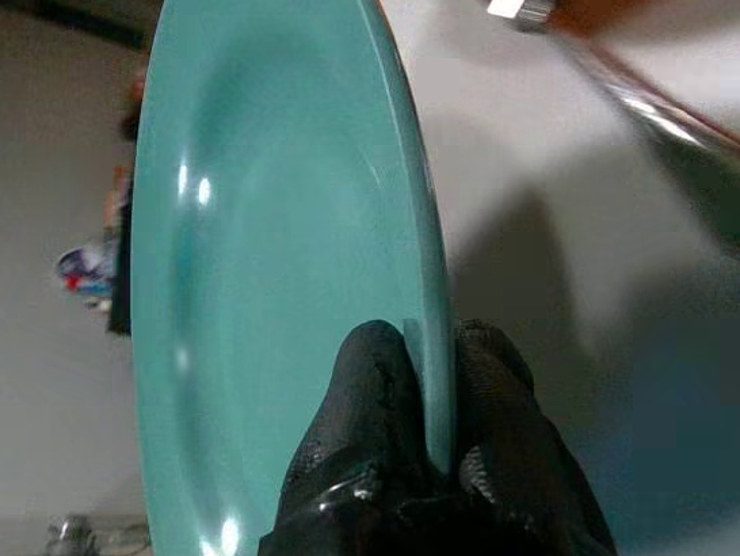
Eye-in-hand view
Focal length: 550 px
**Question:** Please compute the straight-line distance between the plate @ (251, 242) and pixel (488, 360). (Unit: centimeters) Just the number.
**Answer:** 12.0

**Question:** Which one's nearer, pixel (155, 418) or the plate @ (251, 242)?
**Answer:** plate @ (251, 242)

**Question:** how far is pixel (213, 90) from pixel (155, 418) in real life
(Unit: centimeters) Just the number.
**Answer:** 12.8

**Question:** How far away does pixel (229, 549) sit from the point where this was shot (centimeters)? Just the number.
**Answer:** 19.1

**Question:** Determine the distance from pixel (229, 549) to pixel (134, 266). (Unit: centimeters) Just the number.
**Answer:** 11.1

